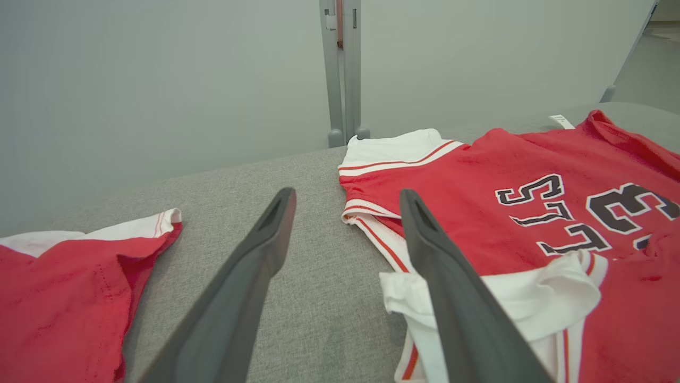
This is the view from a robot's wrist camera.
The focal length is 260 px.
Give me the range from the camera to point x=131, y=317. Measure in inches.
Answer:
~6.6 inches
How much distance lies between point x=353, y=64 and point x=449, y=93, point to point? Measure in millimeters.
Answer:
~283 millimeters
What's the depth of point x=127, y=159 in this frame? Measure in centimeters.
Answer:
~57.5 centimeters
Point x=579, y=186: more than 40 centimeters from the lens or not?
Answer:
no
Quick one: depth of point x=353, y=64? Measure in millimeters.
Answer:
~580 millimeters
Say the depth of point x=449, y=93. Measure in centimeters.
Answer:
~68.7 centimeters
